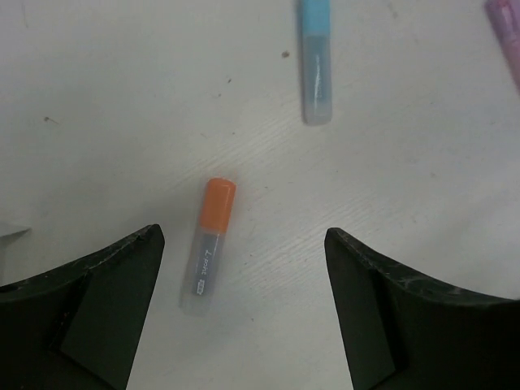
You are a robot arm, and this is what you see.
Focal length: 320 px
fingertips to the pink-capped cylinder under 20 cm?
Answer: nope
